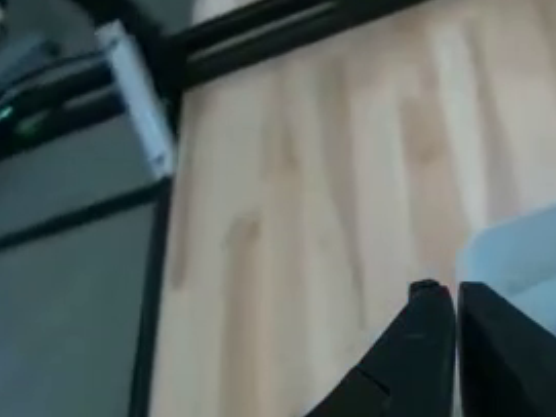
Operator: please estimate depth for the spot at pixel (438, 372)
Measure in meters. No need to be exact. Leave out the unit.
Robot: 0.07
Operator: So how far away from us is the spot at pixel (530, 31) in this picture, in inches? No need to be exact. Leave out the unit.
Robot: 21
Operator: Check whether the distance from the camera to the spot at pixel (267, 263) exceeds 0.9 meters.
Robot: Nope.
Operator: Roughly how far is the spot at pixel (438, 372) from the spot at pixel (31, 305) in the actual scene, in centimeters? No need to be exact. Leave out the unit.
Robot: 208
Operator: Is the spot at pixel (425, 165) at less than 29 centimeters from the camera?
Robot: Nope.
